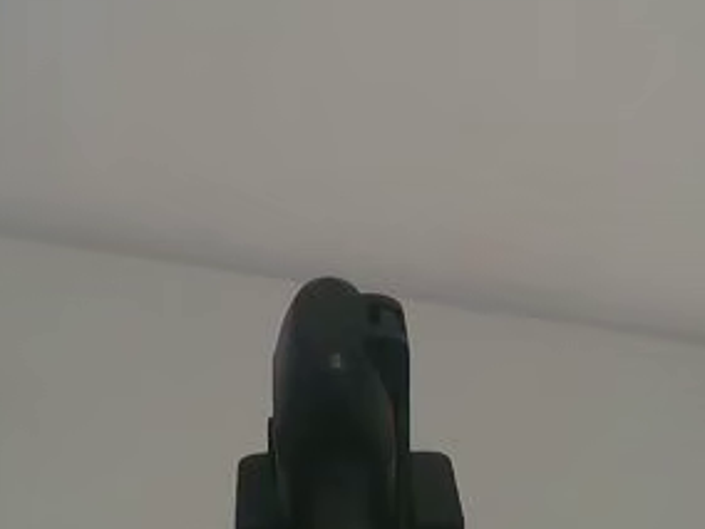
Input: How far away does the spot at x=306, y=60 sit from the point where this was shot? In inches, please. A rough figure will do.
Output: 22 in
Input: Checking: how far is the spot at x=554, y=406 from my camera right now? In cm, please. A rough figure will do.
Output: 48 cm
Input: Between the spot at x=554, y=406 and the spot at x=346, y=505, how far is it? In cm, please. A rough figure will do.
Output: 35 cm
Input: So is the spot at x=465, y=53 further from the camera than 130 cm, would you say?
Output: No
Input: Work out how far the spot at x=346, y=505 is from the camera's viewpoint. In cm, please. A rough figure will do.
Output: 15 cm
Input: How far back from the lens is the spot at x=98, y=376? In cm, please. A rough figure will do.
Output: 50 cm
